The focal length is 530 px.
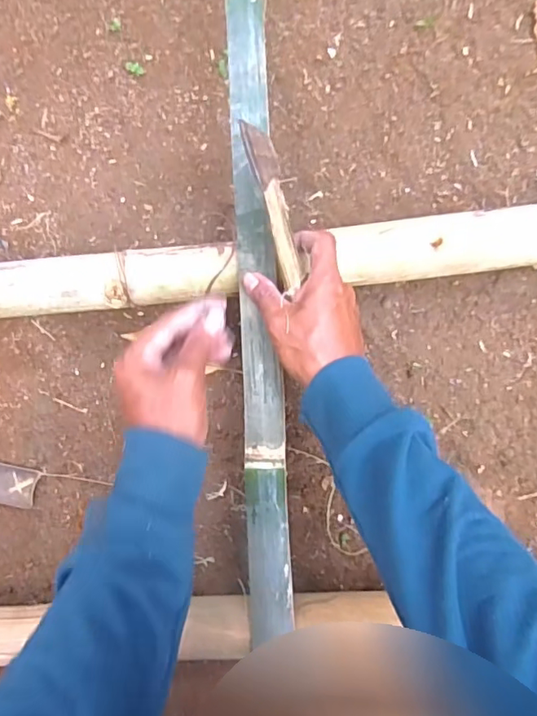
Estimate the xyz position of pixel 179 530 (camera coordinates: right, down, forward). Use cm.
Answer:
(-5.9, 11.3, 33.3)

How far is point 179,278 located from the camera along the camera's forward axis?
0.48 meters

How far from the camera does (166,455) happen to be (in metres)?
0.34

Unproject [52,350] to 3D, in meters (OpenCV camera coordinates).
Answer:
(-0.229, -0.007, 0.539)

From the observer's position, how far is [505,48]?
582 mm

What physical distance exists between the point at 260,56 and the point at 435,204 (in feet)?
0.71

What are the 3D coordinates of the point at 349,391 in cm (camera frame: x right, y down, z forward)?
(5.5, 2.6, 38.7)

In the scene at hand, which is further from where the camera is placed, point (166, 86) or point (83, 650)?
point (166, 86)

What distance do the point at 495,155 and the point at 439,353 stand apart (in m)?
0.20

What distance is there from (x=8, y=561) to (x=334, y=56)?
0.62 metres

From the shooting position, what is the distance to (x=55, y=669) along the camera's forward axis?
0.864 feet

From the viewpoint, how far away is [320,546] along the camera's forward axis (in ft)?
1.66

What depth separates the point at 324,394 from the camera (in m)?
0.40

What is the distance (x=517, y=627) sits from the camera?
285mm

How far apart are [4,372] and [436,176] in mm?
483

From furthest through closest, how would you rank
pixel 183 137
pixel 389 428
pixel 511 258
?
pixel 183 137, pixel 511 258, pixel 389 428

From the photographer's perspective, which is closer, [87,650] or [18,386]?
[87,650]

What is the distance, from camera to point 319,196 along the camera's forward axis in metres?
0.57

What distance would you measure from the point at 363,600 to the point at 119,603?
0.796 feet

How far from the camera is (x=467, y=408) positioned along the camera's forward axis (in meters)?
0.53

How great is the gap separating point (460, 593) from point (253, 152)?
305mm

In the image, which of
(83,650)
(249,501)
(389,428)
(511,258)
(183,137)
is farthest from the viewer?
(183,137)
